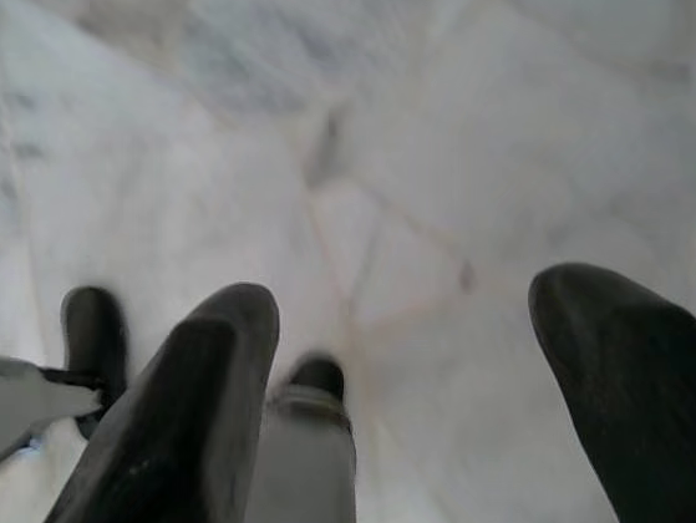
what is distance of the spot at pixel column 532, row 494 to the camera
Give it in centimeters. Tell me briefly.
I'd say 60.7 centimetres.
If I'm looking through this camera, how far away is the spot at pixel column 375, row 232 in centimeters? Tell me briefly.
About 62.3 centimetres.
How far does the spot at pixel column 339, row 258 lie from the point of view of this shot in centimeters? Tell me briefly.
It's about 62.2 centimetres away.
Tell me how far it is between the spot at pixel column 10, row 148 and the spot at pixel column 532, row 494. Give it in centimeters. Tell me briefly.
That's roughly 78.4 centimetres.
